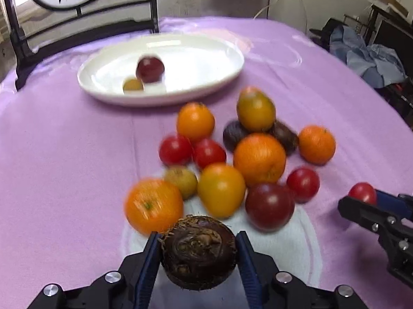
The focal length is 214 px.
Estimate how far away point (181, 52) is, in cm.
33.5
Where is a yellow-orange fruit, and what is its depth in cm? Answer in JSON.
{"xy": [221, 189], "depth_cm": 15.2}
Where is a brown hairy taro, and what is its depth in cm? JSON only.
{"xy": [198, 252], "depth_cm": 10.2}
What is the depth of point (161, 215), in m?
0.138
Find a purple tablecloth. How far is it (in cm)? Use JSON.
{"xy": [28, 164], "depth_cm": 19.6}
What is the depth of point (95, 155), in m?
0.204
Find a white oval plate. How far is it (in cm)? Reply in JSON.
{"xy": [200, 92], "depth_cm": 22.9}
